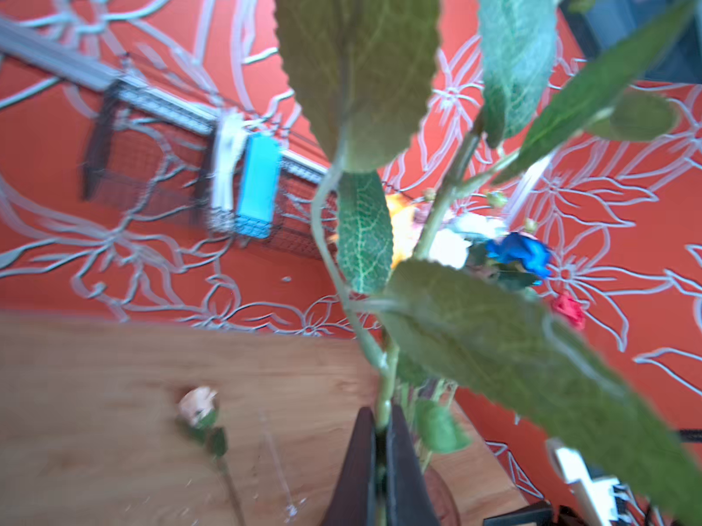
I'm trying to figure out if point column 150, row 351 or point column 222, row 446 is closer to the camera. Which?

Point column 222, row 446.

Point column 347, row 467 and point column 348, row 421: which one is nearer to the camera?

Point column 347, row 467.

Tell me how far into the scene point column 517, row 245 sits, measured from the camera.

32.3 centimeters.

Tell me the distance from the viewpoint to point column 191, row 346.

62.7 centimeters.

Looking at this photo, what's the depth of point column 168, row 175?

52.8 centimeters.

